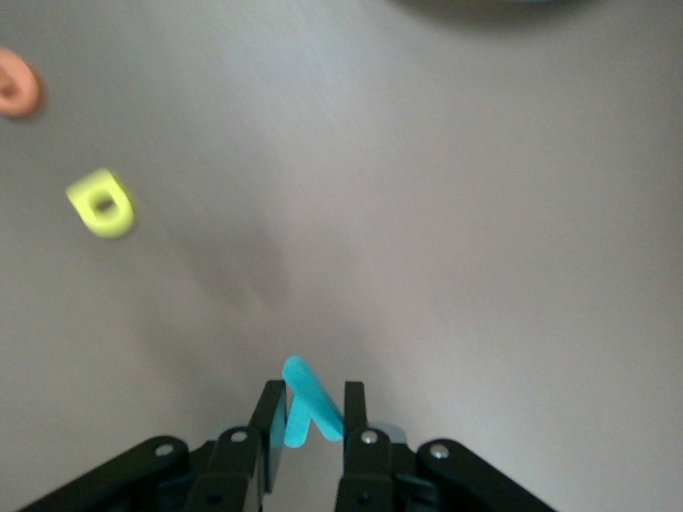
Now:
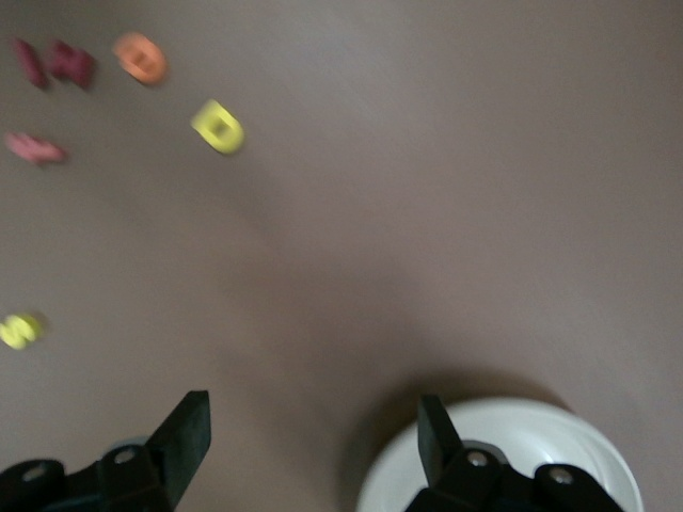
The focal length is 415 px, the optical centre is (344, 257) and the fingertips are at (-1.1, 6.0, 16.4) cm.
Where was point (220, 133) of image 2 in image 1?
[103, 211]
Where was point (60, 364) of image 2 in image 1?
out of view
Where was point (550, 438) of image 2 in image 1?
out of view
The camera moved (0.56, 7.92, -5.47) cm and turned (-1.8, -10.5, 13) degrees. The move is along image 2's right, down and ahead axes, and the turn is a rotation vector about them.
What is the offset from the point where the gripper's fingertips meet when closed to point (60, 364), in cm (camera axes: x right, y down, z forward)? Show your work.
In image 1: out of view, so can't triangulate
Depth ≈ 31.1 cm
Right of the camera ≈ -21.6 cm
Down from the camera ≈ 8.1 cm
From the fingertips = (right, down, depth) - fingertips = (-21.6, 8.1, 31.1) - (-1.1, 6.0, 16.4) = (-20.5, 2.1, 14.7) cm
Between the fingers? no
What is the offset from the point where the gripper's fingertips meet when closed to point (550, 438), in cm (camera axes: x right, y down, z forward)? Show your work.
In image 1: out of view, so can't triangulate
Depth ≈ 29.2 cm
Right of the camera ≈ 14.7 cm
Down from the camera ≈ 12.9 cm
From the fingertips = (right, down, depth) - fingertips = (14.7, 12.9, 29.2) - (-1.1, 6.0, 16.4) = (15.8, 6.9, 12.8) cm
Between the fingers? no
